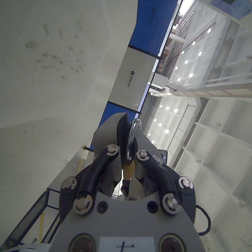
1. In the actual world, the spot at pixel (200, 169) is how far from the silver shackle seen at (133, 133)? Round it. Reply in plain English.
It's about 5.8 metres.
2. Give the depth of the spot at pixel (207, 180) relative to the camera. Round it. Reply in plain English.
4.3 metres or so.
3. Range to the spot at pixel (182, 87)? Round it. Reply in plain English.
The depth is 6.1 metres.
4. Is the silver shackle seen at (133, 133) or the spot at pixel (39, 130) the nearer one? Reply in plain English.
Pretty sure it's the silver shackle seen at (133, 133).
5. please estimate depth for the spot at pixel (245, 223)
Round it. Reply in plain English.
Approximately 2.9 metres.
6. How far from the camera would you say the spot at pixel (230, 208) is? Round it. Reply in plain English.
Roughly 3.4 metres from the viewpoint.
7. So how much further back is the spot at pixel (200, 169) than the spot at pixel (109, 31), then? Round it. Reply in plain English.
Around 4.5 metres deeper.
